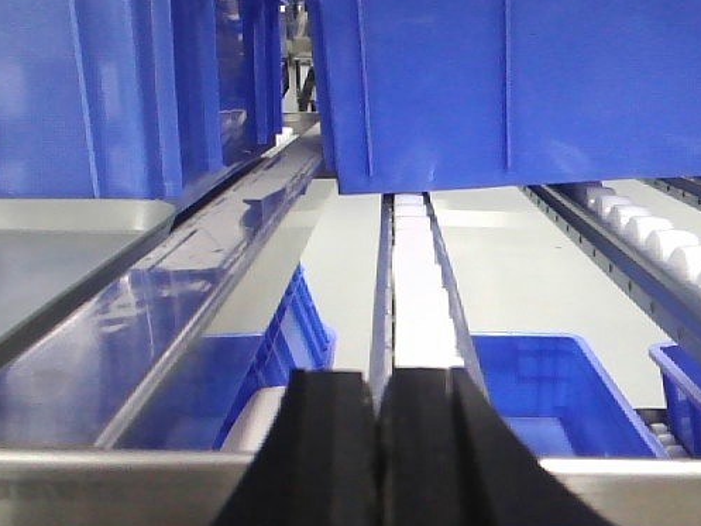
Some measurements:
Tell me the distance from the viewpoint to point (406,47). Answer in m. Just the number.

0.496

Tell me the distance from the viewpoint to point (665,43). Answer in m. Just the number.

0.473

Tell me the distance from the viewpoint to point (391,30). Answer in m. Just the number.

0.493

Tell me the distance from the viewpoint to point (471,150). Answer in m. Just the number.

0.518

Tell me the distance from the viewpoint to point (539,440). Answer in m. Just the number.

1.121

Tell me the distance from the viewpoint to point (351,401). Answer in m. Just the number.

0.100

